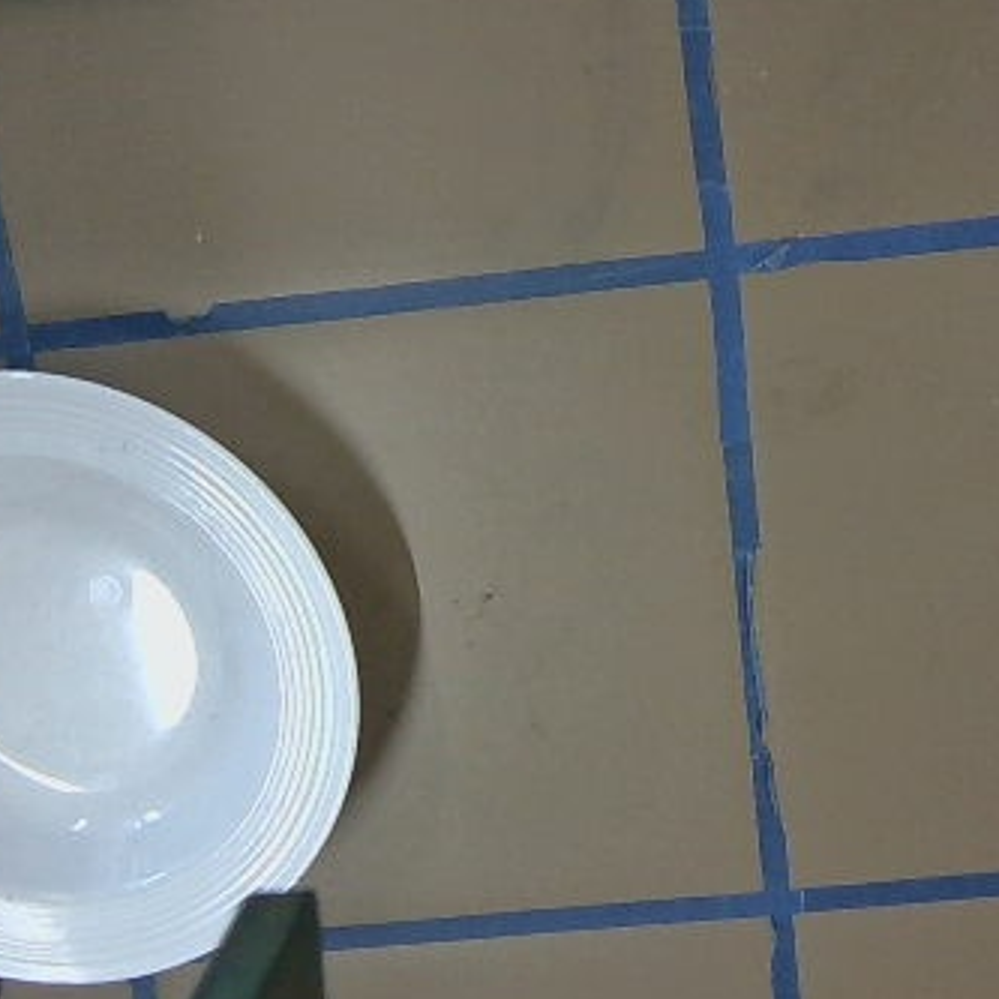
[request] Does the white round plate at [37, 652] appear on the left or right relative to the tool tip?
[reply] Confirmed: left.
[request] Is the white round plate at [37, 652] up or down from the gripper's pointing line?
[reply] It's down.
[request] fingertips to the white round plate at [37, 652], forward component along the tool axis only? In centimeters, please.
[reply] Something like 33.7 centimeters.
